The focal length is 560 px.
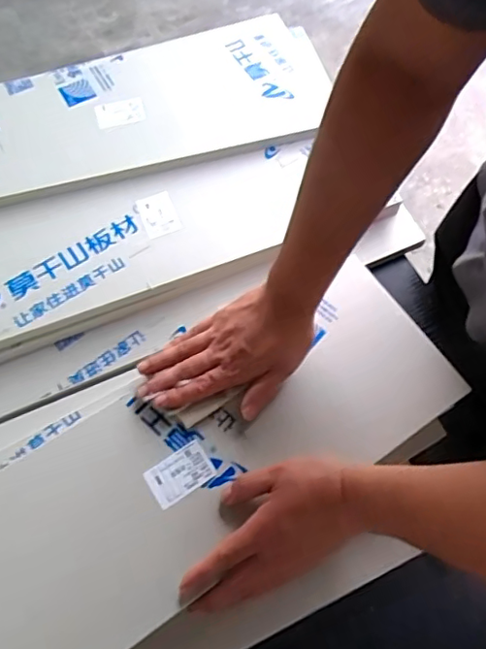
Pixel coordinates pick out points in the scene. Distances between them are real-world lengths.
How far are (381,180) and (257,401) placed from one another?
0.235m

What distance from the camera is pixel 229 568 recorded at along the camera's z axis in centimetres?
50.0

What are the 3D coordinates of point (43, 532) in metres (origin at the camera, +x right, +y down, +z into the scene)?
(-0.179, 0.185, 0.527)

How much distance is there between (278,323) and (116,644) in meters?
0.302

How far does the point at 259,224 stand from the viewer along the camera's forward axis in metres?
0.673

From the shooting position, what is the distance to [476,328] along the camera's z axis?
55.9 centimetres

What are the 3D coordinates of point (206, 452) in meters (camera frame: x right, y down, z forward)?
(-0.035, 0.122, 0.553)

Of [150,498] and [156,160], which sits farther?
[156,160]

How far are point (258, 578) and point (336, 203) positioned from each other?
0.335 meters

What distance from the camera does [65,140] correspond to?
698mm

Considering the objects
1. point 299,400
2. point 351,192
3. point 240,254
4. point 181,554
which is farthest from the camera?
point 240,254

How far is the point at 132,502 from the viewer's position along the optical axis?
53.5cm

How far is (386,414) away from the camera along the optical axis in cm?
56.4

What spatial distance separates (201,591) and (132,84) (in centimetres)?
60.9

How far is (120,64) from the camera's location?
75.5 cm

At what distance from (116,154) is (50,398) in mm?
301

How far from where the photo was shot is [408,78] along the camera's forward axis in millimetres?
408

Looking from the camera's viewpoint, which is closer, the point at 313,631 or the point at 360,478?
the point at 360,478

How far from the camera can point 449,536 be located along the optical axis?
0.382 meters

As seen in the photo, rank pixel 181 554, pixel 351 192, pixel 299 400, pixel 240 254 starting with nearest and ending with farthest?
1. pixel 351 192
2. pixel 181 554
3. pixel 299 400
4. pixel 240 254

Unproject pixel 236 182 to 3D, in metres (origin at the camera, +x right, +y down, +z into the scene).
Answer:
(-0.008, -0.181, 0.700)

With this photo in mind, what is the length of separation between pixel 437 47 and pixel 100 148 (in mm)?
442
